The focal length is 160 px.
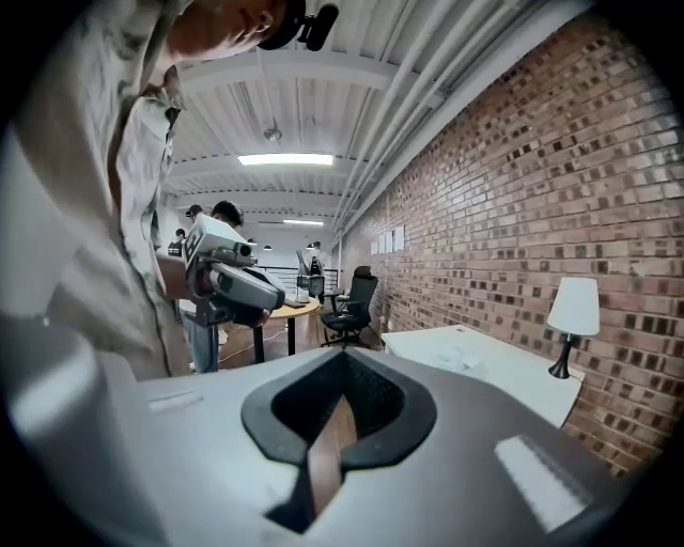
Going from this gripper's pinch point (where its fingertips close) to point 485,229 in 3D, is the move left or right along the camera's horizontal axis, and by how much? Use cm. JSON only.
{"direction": "right", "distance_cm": 86.6}

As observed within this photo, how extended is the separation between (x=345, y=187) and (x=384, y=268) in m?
1.69

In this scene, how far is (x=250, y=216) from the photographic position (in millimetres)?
4660

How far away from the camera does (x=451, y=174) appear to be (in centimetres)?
102.5

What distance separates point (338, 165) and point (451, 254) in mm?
2444

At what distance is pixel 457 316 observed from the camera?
97.4 centimetres

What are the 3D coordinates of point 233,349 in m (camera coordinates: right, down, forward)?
(-1.413, 1.024, 1.696)

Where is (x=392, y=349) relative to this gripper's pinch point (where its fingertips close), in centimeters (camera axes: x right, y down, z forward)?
(23.6, 32.6, 59.2)

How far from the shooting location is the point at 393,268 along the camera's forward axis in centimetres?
203.9

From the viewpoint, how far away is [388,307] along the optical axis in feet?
7.00

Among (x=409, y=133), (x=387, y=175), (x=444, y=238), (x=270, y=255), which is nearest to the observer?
(x=444, y=238)

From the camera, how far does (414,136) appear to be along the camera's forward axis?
1456 millimetres

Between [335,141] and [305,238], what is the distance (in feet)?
11.26

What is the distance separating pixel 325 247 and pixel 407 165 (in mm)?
4149

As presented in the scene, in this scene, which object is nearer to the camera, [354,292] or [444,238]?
[444,238]

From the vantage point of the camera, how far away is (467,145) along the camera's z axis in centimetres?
81.6

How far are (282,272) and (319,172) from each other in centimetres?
352.1

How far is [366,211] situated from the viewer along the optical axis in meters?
3.45

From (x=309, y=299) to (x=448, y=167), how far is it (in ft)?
5.67

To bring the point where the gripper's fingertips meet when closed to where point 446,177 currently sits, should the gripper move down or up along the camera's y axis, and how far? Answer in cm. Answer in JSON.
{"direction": "up", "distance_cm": 80.6}

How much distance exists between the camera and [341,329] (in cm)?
184.2

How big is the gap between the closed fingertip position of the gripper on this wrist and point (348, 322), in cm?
187.1

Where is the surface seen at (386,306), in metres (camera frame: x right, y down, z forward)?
(0.591, 0.512, 2.197)

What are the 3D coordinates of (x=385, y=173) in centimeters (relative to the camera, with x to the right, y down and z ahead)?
(66.0, -155.2, 233.4)

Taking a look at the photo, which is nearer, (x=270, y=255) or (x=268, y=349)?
(x=268, y=349)

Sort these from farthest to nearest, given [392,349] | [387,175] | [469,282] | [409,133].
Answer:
[387,175]
[409,133]
[469,282]
[392,349]

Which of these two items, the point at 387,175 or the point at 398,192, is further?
the point at 387,175
